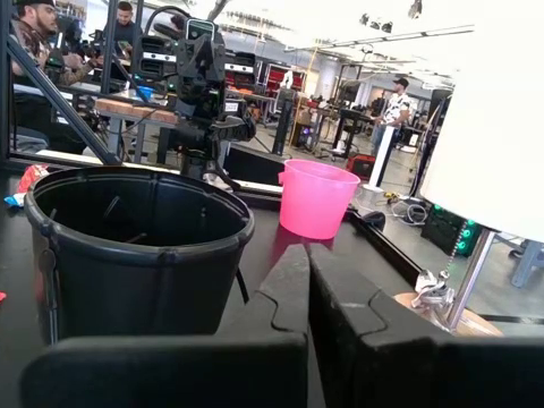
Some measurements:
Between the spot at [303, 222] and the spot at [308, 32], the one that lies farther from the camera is the spot at [308, 32].
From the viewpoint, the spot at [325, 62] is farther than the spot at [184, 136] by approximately 15.0 ft.
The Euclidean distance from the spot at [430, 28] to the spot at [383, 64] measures 2.3 ft.
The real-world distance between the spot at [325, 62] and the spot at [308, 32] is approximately 1.6 ft.
